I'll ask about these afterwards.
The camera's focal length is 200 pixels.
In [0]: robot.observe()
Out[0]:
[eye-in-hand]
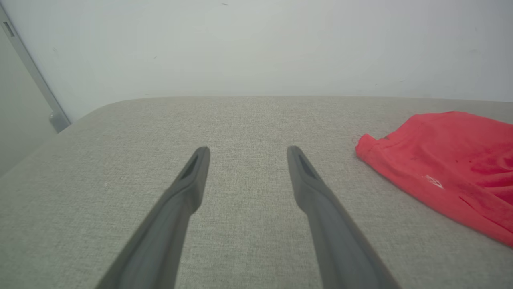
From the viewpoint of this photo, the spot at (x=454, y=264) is 14.3 cm away.
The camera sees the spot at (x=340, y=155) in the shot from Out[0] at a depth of 23.9 cm.
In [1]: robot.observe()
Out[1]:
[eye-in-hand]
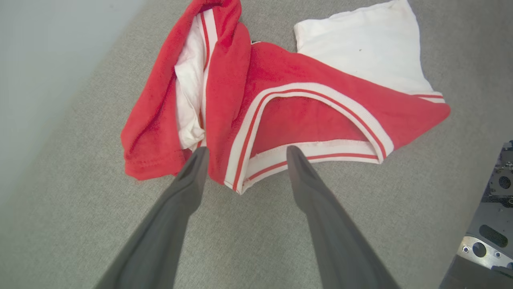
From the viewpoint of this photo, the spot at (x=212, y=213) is 20.0 cm away.
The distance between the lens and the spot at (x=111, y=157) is 23.3 cm.
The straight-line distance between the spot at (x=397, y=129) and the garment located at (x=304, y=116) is 8.9 cm.
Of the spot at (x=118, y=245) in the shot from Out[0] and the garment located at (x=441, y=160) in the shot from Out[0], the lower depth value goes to the spot at (x=118, y=245) in the shot from Out[0].
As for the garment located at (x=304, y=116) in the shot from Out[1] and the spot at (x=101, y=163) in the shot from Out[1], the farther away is the spot at (x=101, y=163) in the shot from Out[1].
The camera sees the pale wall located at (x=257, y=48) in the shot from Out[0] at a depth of 51.4 cm.
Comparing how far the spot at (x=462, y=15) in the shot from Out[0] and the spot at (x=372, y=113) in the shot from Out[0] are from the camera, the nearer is the spot at (x=372, y=113) in the shot from Out[0].
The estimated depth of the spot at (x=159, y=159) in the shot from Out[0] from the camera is 24.7 cm.
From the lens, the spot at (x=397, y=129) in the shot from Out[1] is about 18.1 cm away.
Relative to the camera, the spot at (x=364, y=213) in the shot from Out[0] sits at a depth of 17.9 cm.
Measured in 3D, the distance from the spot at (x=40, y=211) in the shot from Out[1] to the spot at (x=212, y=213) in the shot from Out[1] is 24.0 cm.
